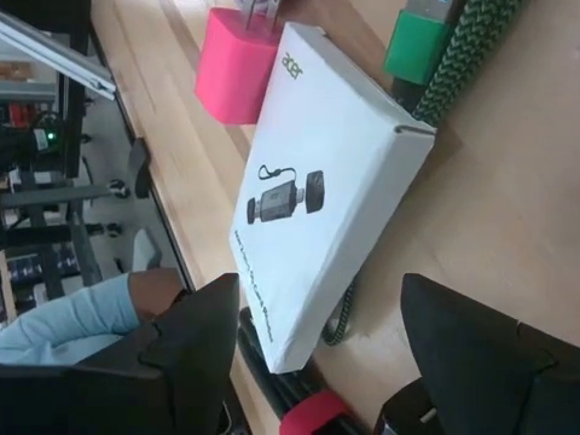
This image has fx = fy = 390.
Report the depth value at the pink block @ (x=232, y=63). 158 mm
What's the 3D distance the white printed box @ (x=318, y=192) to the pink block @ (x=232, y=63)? 70 mm
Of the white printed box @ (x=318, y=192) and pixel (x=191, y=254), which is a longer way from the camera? pixel (x=191, y=254)
